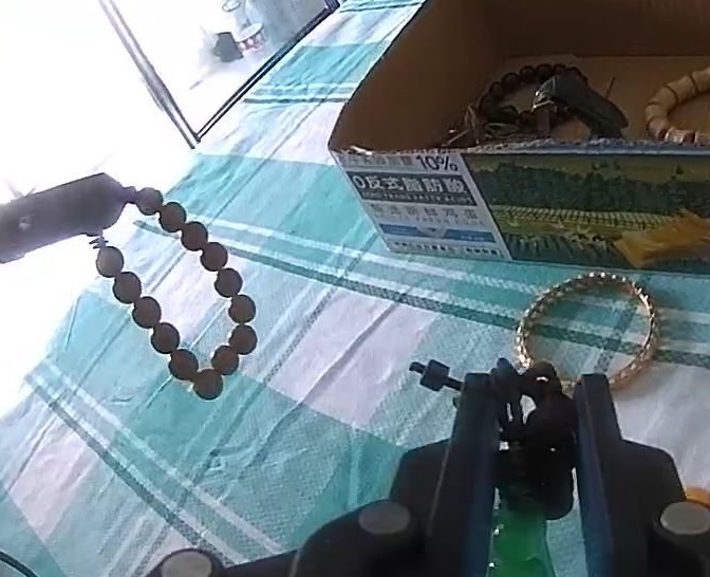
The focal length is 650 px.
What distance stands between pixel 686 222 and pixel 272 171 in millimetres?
360

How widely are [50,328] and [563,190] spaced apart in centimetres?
46.7

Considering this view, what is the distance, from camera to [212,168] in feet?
1.95

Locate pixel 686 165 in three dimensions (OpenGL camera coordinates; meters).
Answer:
(0.129, 0.048, -0.227)

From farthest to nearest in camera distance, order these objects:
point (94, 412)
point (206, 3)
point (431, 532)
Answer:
point (206, 3)
point (94, 412)
point (431, 532)

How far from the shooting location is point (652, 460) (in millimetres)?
89

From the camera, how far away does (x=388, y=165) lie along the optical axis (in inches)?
12.91

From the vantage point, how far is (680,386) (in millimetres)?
248

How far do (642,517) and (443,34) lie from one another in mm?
406

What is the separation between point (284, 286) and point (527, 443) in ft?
1.06

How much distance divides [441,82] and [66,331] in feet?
1.23

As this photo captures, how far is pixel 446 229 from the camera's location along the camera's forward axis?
0.35 metres

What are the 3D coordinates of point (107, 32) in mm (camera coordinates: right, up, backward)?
(-739, 679, -1647)

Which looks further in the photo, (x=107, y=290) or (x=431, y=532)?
(x=107, y=290)

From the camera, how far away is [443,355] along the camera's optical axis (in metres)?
0.33

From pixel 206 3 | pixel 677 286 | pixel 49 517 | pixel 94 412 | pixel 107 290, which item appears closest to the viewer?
pixel 677 286

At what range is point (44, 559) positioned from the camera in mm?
368

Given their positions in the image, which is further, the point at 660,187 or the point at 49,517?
the point at 49,517

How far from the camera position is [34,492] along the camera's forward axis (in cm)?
41.4

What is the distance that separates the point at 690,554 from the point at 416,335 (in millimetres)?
276

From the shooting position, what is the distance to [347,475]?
30.6 centimetres

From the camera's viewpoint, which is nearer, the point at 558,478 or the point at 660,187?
the point at 558,478

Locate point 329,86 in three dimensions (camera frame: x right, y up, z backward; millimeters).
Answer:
(-30, 189, -598)
